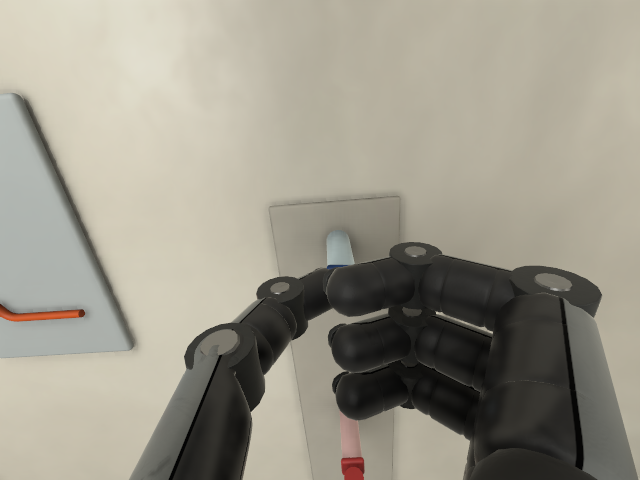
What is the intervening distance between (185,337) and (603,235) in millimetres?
370

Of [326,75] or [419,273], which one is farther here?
[326,75]

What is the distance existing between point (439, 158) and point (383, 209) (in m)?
0.053

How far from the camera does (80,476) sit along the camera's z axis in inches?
14.38

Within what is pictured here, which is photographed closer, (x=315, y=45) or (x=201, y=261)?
(x=315, y=45)

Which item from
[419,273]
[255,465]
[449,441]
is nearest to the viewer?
[419,273]

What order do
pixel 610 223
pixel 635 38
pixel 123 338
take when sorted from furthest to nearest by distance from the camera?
pixel 123 338 → pixel 610 223 → pixel 635 38

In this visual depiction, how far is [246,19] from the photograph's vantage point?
0.171 meters

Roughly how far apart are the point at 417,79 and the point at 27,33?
0.803 ft

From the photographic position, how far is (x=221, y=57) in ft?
0.589

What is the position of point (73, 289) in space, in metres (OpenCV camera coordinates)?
(-0.209, 0.042, 0.241)

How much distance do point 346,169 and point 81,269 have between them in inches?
9.02

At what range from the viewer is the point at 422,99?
188mm

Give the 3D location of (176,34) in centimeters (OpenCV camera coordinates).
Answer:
(-8.8, -12.6, 17.5)

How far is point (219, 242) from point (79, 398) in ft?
0.842

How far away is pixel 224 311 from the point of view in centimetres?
25.9

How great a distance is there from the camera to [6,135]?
191mm

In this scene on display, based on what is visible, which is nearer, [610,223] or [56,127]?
[56,127]

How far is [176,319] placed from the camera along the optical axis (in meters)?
0.263

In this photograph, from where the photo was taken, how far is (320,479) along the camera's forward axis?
355 mm

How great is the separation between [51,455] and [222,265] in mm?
362

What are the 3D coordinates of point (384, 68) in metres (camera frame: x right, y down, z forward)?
(0.041, -0.109, 0.181)

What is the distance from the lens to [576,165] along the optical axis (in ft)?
0.671
